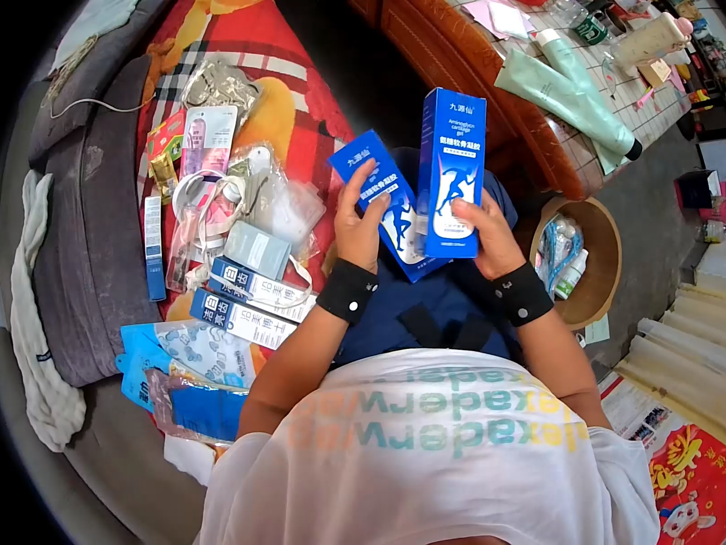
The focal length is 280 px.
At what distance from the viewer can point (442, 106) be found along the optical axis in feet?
0.803

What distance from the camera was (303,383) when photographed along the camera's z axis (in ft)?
0.952

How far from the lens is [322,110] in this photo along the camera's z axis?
406 millimetres

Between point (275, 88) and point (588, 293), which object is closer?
point (275, 88)

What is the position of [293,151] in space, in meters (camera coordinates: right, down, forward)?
(-0.117, -0.191, 0.409)

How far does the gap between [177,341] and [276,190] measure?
0.309 metres

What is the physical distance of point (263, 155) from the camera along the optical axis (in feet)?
1.289

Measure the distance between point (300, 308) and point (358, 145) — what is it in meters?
0.242

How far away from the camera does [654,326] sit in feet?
2.534

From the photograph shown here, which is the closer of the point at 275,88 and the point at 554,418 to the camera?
the point at 554,418

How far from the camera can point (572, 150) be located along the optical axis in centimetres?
31.1

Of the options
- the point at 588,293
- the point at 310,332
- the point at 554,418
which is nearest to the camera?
the point at 554,418

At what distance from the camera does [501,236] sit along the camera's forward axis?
26.6cm

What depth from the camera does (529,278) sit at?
0.268m

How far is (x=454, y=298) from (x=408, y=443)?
228 millimetres

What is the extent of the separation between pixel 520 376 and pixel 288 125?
459 millimetres

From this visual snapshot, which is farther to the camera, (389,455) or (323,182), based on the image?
(323,182)

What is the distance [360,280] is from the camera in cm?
30.8

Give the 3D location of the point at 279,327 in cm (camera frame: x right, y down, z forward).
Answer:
(-13.0, 8.2, 41.2)

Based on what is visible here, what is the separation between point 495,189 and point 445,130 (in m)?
0.175

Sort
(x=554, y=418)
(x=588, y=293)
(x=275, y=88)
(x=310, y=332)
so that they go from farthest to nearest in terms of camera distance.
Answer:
1. (x=588, y=293)
2. (x=275, y=88)
3. (x=310, y=332)
4. (x=554, y=418)

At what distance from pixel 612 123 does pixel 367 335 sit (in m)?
0.488

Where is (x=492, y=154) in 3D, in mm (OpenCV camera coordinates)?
(268, -258, 512)
